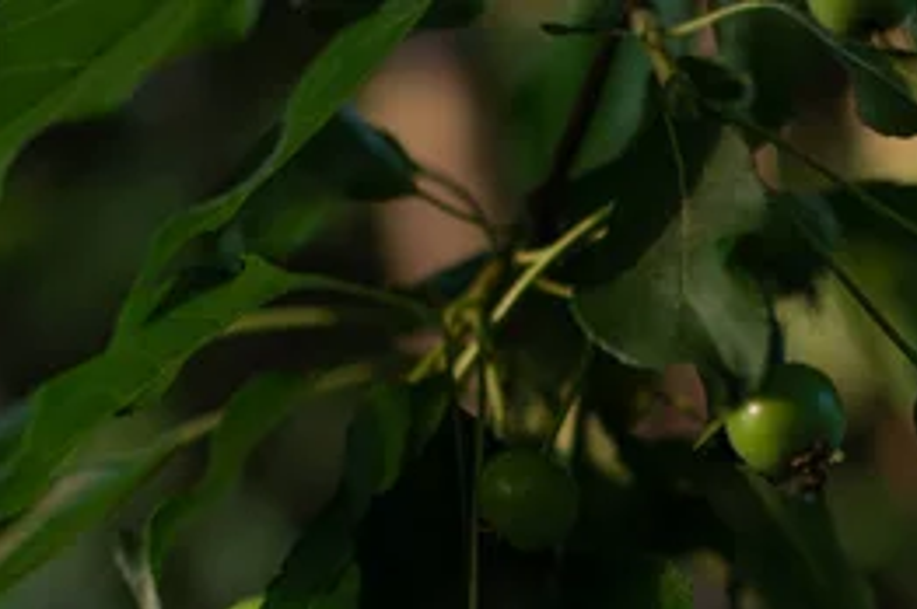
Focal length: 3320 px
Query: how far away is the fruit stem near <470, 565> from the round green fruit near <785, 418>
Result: 1.5 inches
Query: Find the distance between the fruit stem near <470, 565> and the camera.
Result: 13.6 inches
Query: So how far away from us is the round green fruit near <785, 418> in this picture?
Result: 12.9 inches
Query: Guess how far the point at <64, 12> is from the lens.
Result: 13.2 inches
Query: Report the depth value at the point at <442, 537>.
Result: 14.0 inches
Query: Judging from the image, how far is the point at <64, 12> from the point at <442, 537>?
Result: 2.6 inches
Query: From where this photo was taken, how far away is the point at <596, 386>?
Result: 15.0 inches
